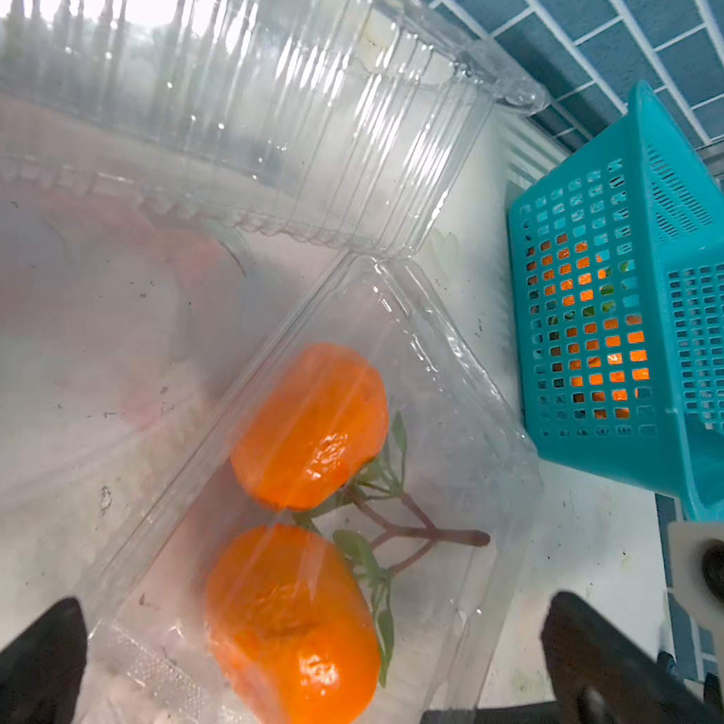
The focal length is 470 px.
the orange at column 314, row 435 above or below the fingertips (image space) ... above
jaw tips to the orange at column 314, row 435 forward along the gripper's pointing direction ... 95 millimeters
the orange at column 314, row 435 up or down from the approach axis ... down
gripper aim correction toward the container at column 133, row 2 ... left 73 millimeters and up 114 millimeters
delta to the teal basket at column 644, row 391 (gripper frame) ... right 196 millimeters, down 67 millimeters and forward 171 millimeters
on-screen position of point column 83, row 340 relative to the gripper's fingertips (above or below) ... above
